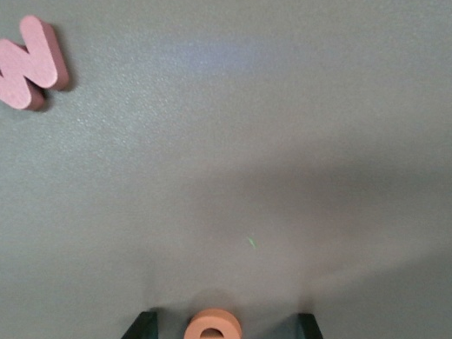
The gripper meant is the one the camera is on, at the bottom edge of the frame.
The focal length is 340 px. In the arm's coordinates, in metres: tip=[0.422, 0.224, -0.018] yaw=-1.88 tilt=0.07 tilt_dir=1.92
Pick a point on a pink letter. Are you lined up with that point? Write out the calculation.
Pink letter: pixel (37, 62)
Spot straight below the gripper: (229, 329)
Error right in the picture ≈ -0.069 m
Error up in the picture ≈ 0.120 m
Picture right, in the arm's axes = (cos(yaw), sin(yaw)) = (cos(-1.88), sin(-1.88)) = (-0.304, -0.953)
Picture up, in the arm's axes = (-sin(yaw), cos(yaw)) = (0.953, -0.304)
Move = error right × picture right + error up × picture up = -0.069 × (-0.304, -0.953) + 0.120 × (0.953, -0.304) = (0.135, 0.029) m
New position = tip + move = (0.422, 0.224) + (0.135, 0.029) = (0.557, 0.253) m
Length of the move = √(0.135² + 0.029²) = 0.138 m
Lined up (within 0.02 m)? 0.138 ≥ 0.02, so no
